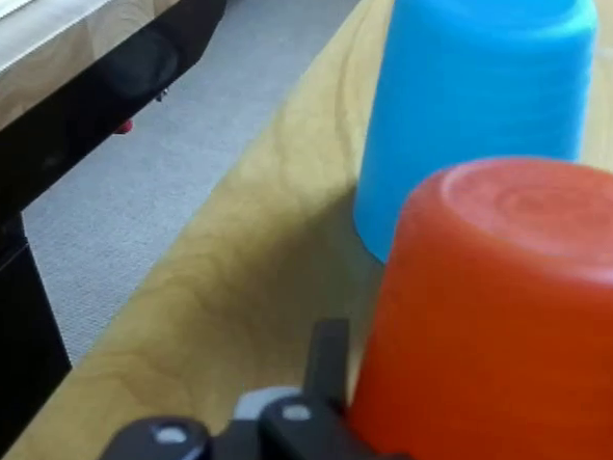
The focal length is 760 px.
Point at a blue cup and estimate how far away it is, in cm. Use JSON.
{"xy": [491, 27], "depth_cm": 19.5}
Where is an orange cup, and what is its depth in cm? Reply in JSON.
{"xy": [538, 349], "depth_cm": 12.1}
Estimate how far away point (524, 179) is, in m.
0.14
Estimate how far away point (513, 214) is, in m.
0.13
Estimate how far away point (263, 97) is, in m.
1.77
